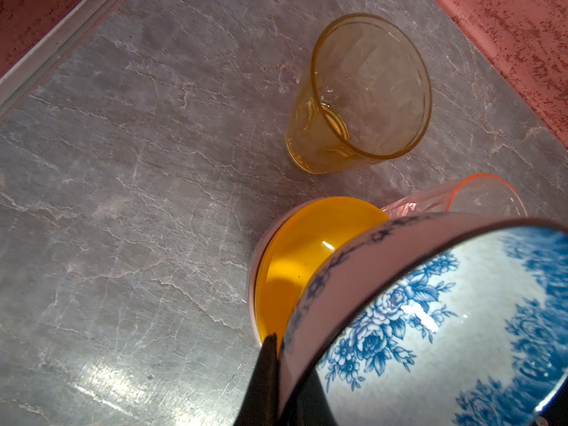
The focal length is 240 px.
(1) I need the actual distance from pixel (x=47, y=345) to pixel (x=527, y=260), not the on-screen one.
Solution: around 27.4 centimeters
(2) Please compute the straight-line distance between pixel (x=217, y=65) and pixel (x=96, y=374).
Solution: around 24.2 centimeters
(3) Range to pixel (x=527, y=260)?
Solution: around 9.4 centimeters
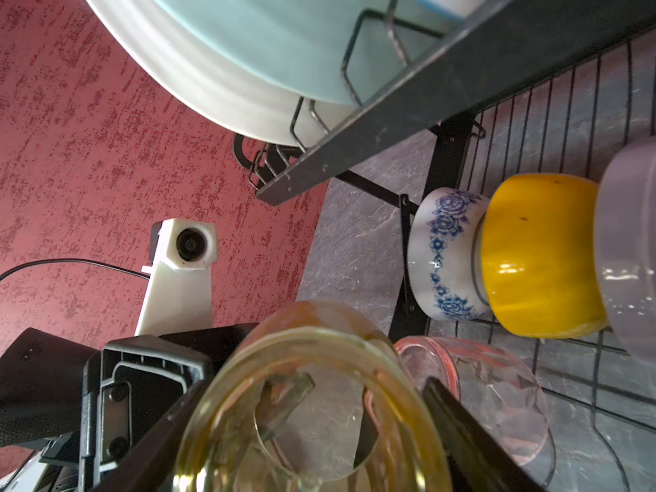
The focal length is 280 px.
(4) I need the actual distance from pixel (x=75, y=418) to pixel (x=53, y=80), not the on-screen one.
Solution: around 69.0 centimeters
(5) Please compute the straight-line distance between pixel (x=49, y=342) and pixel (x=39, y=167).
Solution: around 55.6 centimeters
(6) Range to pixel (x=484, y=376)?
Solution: around 19.5 centimeters
